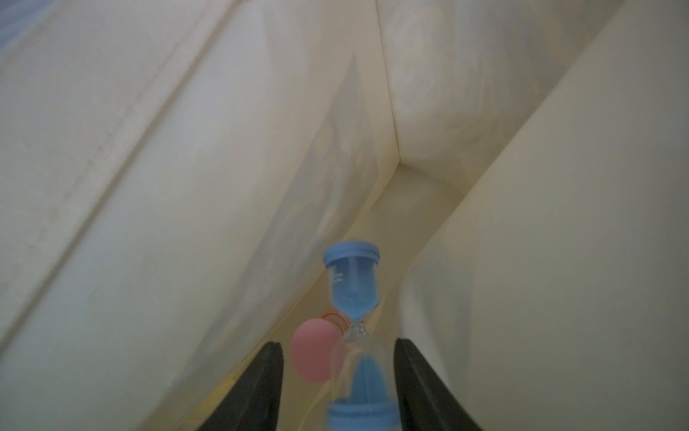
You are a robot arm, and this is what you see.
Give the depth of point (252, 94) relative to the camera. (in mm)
I'd estimate 112 millimeters.
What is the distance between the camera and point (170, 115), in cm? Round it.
The depth is 9 centimeters.
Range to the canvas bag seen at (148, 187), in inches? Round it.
Depth: 4 inches.
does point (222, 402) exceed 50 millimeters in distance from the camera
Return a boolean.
true
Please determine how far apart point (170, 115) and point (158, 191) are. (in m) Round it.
approx 0.03 meters
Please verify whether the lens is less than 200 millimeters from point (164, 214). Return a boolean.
true
